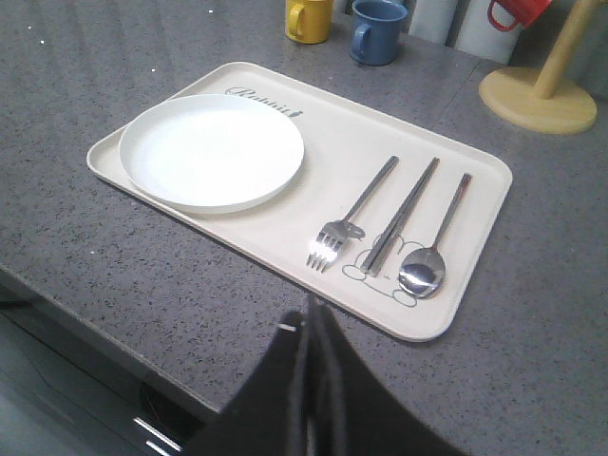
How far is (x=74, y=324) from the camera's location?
36.5 centimetres

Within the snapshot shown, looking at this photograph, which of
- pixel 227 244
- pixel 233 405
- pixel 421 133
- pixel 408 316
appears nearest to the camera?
pixel 233 405

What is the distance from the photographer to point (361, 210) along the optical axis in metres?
0.46

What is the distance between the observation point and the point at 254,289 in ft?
1.26

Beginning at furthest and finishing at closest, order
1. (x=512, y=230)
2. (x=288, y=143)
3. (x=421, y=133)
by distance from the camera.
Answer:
1. (x=421, y=133)
2. (x=288, y=143)
3. (x=512, y=230)

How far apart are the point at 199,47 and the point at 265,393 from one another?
0.66 metres

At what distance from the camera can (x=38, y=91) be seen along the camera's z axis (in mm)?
555

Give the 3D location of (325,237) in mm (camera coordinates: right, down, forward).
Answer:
(22, 18, 419)

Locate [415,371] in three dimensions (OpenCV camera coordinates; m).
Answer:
(0.084, 0.113, 0.343)

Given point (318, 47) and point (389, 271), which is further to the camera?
point (318, 47)

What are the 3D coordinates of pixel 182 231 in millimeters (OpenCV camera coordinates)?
(-106, 13, 421)

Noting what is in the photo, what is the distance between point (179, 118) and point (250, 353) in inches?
11.71

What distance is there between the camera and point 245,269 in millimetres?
396

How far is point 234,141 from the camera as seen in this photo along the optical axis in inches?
20.05

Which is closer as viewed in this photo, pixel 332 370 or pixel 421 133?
pixel 332 370

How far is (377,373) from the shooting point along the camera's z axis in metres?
0.34

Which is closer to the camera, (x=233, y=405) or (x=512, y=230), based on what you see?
(x=233, y=405)

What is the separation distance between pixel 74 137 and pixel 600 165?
58.6 cm

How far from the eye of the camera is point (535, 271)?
1.378ft

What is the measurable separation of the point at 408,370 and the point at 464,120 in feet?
1.17

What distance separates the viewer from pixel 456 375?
34.4 cm

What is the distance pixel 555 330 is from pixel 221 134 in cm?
37.0

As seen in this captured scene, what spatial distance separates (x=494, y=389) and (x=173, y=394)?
230 mm
